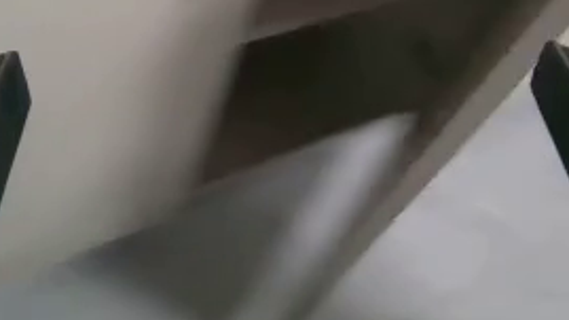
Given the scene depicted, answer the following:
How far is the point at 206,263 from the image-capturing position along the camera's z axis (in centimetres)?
89.6

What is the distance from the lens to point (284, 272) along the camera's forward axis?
36.25 inches

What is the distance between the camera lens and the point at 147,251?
0.89 meters

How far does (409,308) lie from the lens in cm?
95.4

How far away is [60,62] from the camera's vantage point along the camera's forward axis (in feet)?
1.97

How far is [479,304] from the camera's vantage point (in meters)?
0.98

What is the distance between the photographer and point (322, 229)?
0.97 metres

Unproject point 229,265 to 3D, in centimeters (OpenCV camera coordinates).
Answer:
(-7.3, 13.6, 90.3)

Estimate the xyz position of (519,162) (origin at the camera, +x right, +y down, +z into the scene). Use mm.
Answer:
(357, 1, 1082)

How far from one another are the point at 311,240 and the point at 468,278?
0.758 feet

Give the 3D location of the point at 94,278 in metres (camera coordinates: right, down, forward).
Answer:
(-0.233, 0.144, 0.837)

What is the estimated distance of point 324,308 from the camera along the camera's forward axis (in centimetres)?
91.9

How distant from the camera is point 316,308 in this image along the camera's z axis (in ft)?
3.00
